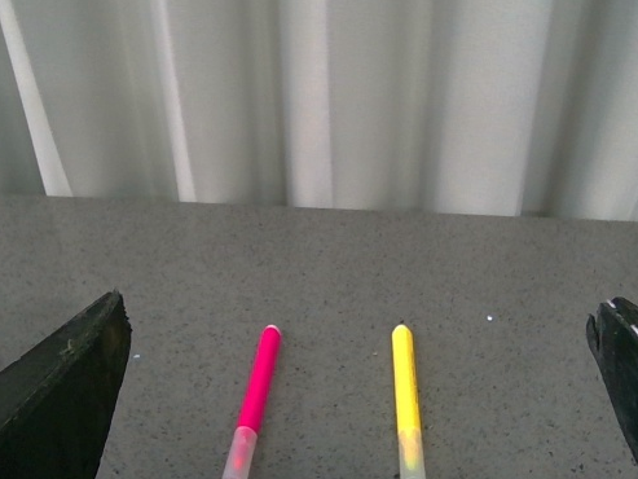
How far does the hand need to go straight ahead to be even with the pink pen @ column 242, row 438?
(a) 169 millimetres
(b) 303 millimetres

a

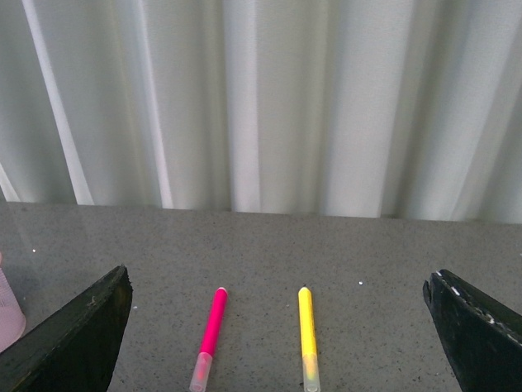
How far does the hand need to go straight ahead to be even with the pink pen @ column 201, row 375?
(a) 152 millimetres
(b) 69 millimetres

a

